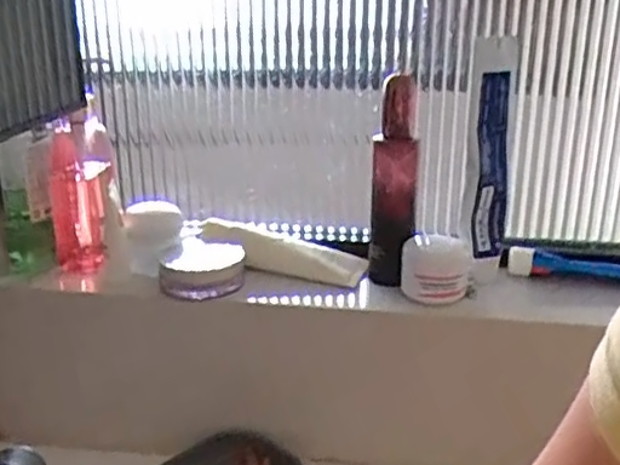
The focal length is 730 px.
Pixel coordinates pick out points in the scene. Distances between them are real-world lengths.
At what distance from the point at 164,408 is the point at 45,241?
0.192 m

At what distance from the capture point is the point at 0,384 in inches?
22.94

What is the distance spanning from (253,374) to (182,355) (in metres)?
0.069

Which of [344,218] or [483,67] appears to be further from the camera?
[344,218]

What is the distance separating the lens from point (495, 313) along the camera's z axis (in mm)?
619

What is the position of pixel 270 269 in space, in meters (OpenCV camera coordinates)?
(-0.035, 0.033, 0.644)

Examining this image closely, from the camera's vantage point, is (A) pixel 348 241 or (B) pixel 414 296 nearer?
(B) pixel 414 296

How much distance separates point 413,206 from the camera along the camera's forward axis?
2.057ft

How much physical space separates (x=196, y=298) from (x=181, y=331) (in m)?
0.031

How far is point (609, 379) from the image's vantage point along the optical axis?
0.289 meters

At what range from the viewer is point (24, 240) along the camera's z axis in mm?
668

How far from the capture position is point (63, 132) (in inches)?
25.37

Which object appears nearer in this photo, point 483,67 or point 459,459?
point 483,67

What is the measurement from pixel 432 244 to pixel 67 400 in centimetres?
33.6

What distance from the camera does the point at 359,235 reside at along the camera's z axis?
713mm

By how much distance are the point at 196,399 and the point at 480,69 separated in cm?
37.5

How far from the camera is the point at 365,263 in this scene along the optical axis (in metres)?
0.666

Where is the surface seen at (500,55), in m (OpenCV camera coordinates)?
(0.158, -0.147, 0.602)

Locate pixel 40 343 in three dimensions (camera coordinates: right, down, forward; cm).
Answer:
(-21.5, 8.8, 58.5)

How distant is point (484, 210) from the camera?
2.069ft

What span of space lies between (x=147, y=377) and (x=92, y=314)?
0.076 meters
